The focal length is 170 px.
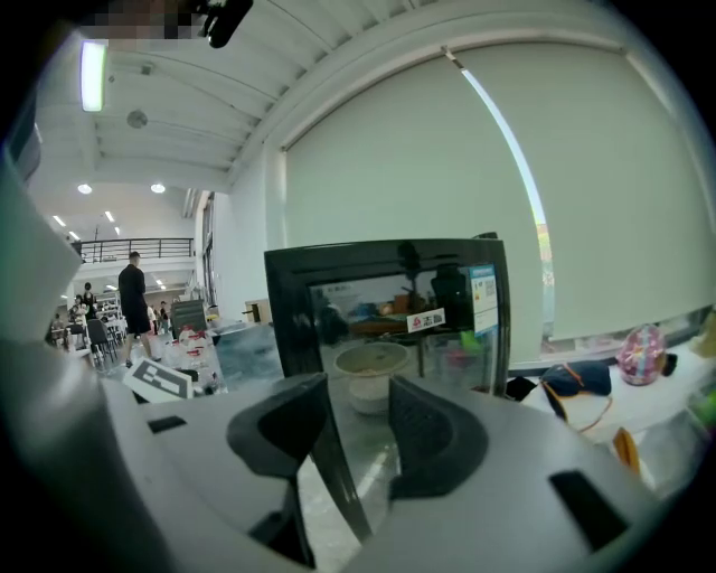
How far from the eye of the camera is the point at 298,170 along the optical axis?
4.420 feet

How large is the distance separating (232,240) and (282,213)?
105.2 centimetres

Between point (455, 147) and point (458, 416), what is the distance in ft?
3.66

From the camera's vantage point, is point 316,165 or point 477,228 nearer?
point 477,228

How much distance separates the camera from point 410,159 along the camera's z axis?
2.672 feet

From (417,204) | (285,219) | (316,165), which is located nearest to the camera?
(417,204)

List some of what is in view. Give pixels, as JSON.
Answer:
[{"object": "door", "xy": [392, 303]}]

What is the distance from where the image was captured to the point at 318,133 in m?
1.17

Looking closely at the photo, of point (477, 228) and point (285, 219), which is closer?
point (477, 228)

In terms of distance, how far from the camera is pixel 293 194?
1401 millimetres

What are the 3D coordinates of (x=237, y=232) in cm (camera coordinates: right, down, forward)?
(-147.5, -68.2, 174.4)

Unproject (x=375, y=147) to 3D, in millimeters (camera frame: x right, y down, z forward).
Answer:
(108, -927, 917)

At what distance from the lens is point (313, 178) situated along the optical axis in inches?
48.91

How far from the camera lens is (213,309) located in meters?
2.77

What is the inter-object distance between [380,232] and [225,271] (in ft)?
8.03

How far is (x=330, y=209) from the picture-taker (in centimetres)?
117.1

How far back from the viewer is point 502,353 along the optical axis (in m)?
0.25

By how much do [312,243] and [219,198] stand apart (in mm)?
2592
